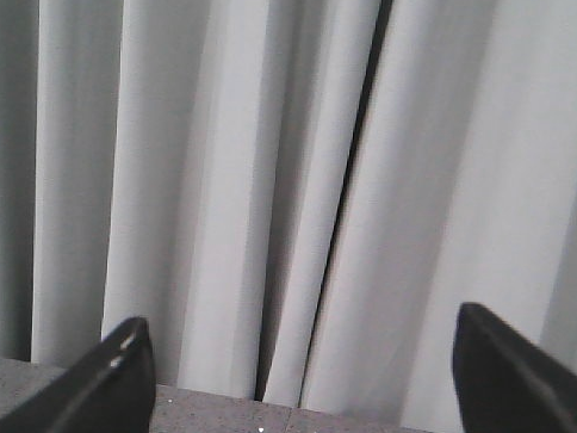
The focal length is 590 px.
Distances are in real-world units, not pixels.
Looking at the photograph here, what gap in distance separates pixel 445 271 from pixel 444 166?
121mm

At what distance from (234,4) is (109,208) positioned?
276 mm

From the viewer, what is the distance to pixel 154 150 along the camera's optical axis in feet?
2.121

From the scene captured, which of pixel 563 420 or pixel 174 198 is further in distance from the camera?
pixel 174 198

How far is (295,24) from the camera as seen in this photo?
61.4 cm

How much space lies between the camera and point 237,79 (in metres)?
0.610

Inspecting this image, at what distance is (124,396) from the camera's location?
9.5 cm

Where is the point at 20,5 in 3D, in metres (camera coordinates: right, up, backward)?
(-0.293, 0.232, -0.645)

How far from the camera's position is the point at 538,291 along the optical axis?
615mm

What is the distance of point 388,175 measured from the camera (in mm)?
612

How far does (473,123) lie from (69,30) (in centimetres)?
44.2

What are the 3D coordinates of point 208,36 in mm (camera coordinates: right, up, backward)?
(-87, 194, -628)

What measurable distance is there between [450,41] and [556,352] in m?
0.357

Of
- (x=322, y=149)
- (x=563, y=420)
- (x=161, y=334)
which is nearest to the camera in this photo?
(x=563, y=420)

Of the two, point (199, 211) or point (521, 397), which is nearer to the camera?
point (521, 397)

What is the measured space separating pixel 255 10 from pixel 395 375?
1.442 feet

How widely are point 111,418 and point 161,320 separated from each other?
25.40 inches

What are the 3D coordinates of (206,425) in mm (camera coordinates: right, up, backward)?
(-85, -218, -629)

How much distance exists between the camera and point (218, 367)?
684 mm

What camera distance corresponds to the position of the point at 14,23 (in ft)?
2.122

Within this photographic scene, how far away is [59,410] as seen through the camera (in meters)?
0.081

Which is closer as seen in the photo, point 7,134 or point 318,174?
point 318,174

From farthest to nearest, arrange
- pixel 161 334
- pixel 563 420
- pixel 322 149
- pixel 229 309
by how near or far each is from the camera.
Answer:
pixel 161 334, pixel 229 309, pixel 322 149, pixel 563 420
